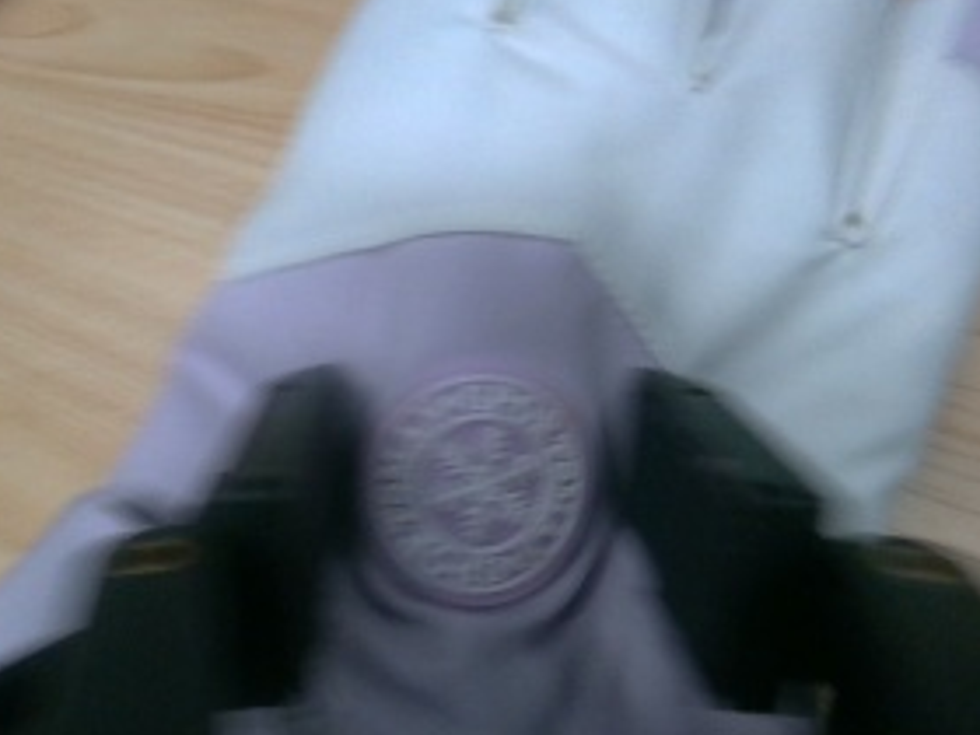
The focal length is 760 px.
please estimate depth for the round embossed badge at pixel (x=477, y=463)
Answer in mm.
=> Around 98 mm.
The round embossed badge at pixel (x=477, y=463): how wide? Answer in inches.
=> It measures about 1.1 in.
